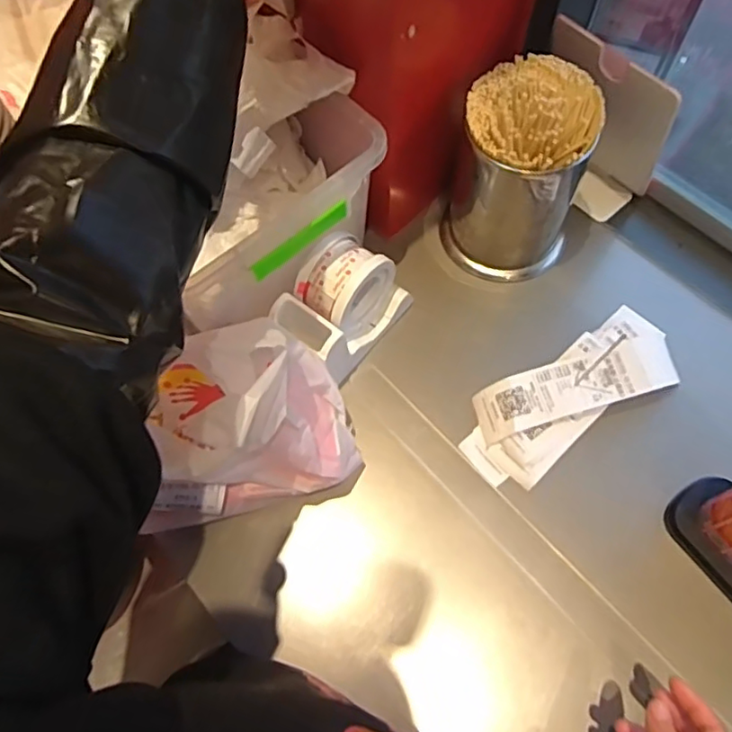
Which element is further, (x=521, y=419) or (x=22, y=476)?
(x=521, y=419)

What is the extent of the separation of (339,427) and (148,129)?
0.325 m

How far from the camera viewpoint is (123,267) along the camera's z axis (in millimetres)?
301

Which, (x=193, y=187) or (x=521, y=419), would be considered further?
(x=521, y=419)

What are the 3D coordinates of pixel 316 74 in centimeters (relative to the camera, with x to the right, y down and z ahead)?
(-4.4, -25.7, 52.0)

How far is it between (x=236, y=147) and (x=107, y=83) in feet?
0.976

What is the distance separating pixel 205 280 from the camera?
1.606ft

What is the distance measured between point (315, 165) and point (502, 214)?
21.4 cm

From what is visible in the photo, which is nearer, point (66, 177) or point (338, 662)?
point (66, 177)

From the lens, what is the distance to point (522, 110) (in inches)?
21.03

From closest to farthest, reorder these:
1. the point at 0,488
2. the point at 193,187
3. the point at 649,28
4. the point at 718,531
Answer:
the point at 0,488 < the point at 193,187 < the point at 718,531 < the point at 649,28

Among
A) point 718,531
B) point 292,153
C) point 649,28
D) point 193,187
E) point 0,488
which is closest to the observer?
point 0,488

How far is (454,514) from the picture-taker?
57.9 cm

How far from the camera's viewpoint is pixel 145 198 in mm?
306

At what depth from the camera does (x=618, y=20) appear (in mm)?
2106

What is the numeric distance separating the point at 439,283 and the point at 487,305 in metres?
0.061

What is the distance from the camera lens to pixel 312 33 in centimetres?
54.5

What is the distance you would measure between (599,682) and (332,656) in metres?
0.231

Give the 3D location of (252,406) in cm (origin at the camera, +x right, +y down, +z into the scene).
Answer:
(-8.0, 2.9, 41.6)

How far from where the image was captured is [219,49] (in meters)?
0.334

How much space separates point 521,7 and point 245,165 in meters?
0.316

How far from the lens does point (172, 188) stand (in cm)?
31.5

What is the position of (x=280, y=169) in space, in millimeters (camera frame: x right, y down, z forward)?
(-94, -216, 650)
